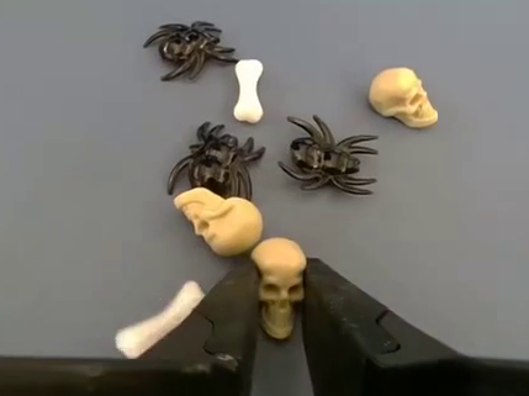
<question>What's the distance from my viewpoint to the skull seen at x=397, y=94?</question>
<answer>The skull seen at x=397, y=94 sits about 133 mm away.</answer>
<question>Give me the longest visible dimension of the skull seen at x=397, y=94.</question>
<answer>Best guess, 22 mm.</answer>
